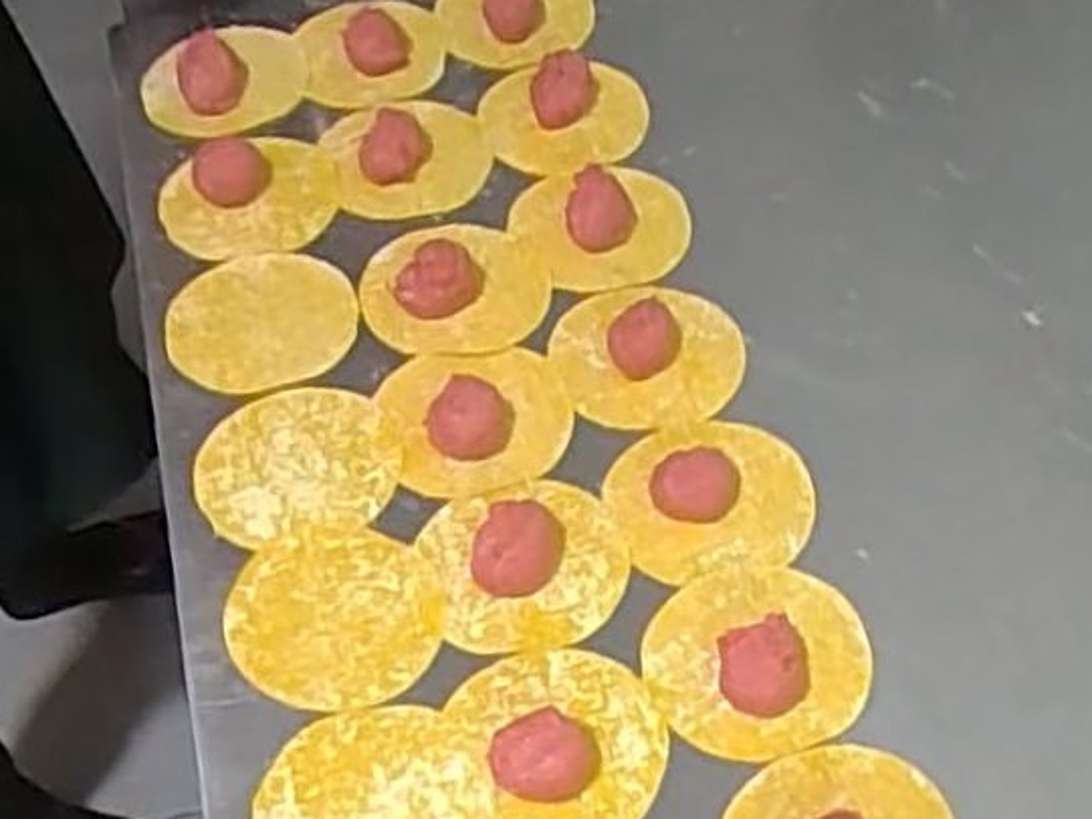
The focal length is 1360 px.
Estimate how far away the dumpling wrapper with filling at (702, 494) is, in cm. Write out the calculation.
Opposite edges: (600, 497), (817, 497)
Physical size ≈ 9.1 cm
Size in the image = 817 - 600 = 217 px
Distance = focal length · physical size / size in the image = 1360 · 9.1 / 217 = 57.0 cm
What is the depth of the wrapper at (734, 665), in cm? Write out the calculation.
Opposite edges: (640, 665), (873, 665)
Physical size ≈ 9.0 cm
Size in the image = 873 - 640 = 233 px
Distance = focal length · physical size / size in the image = 1360 · 9.0 / 233 = 52.5 cm
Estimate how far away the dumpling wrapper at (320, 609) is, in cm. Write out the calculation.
Opposite edges: (222, 619), (443, 619)
Physical size ≈ 8.9 cm
Size in the image = 443 - 222 = 221 px
Distance = focal length · physical size / size in the image = 1360 · 8.9 / 221 = 54.8 cm
